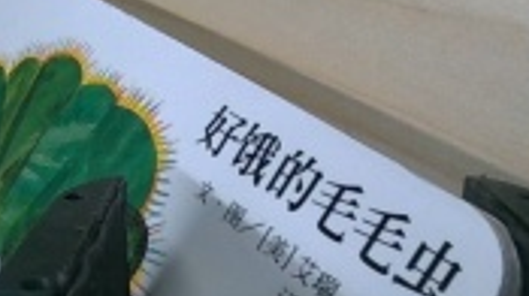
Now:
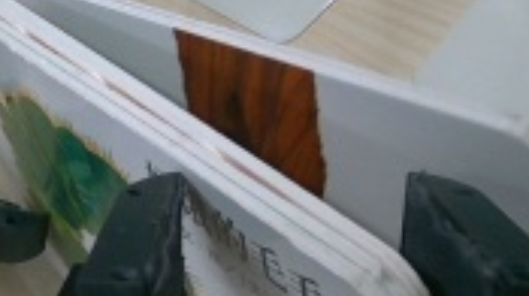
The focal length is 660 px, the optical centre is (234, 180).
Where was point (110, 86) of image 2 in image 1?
out of view
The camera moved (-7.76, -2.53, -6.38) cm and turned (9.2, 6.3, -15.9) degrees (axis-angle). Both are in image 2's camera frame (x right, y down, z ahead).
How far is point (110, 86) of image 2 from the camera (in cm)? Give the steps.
Same point in image 1: out of view, so can't triangulate
Depth by eye ~ 13.7 cm
